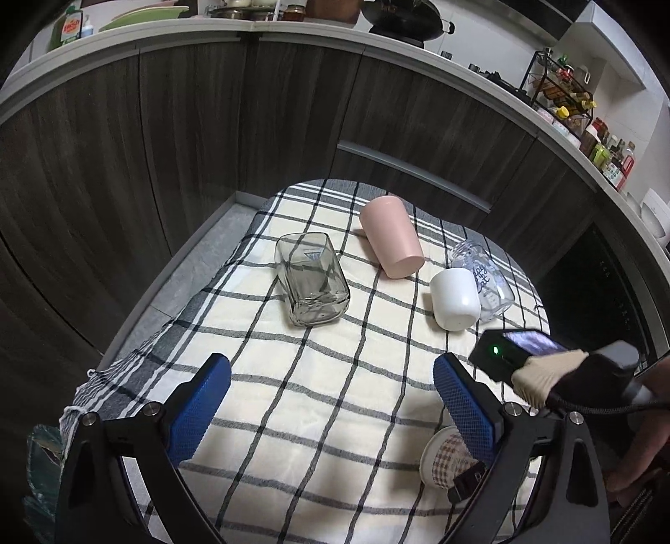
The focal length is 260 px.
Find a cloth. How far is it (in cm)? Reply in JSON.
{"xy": [326, 418], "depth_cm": 22.9}
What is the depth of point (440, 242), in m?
0.448
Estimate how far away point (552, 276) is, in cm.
78.5
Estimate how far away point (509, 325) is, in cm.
36.5
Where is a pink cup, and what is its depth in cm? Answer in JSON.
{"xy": [387, 225], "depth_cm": 34.4}
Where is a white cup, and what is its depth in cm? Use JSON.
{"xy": [457, 306], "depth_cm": 29.2}
